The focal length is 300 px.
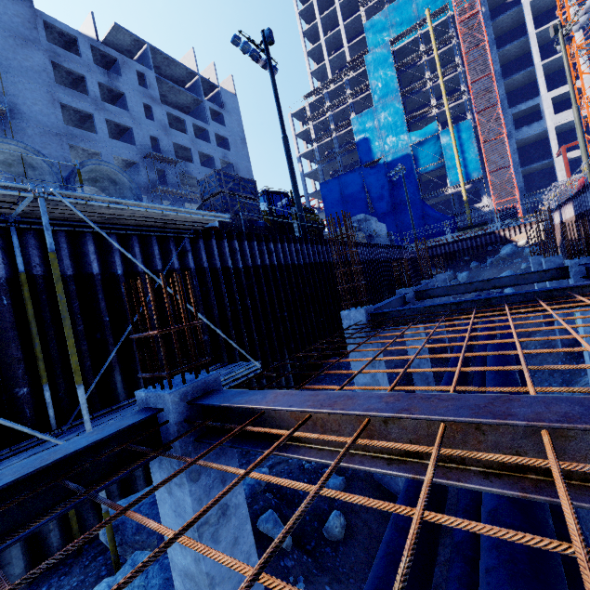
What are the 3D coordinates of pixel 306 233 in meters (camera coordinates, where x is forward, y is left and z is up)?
(15.73, -0.60, 3.25)

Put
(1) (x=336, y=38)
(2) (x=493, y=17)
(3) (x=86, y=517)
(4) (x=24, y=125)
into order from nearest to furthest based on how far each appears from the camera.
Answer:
(3) (x=86, y=517) → (4) (x=24, y=125) → (2) (x=493, y=17) → (1) (x=336, y=38)

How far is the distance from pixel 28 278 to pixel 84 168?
3.24 m

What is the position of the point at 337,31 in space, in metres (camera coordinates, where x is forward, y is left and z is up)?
(55.06, -7.96, 48.96)

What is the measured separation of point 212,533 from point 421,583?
2.64m

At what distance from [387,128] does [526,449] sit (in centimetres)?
5372

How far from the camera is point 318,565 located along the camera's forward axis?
17.6 feet

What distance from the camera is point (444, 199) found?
4783 cm

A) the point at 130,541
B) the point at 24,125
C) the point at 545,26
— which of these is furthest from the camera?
the point at 545,26

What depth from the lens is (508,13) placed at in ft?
126

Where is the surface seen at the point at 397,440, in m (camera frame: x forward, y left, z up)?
(1.89, -0.65, -0.93)

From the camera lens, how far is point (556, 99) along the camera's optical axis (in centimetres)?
3895

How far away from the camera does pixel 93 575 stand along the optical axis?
485 centimetres

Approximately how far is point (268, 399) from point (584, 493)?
1862 mm

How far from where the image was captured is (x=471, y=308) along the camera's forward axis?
5743mm

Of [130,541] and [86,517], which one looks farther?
[86,517]

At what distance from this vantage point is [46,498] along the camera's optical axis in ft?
6.96

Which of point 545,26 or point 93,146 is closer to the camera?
point 93,146

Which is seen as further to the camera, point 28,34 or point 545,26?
point 545,26

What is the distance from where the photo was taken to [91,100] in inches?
1207

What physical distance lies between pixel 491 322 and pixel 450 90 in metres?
47.3

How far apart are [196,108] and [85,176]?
151 ft

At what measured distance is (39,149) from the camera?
26.3 meters
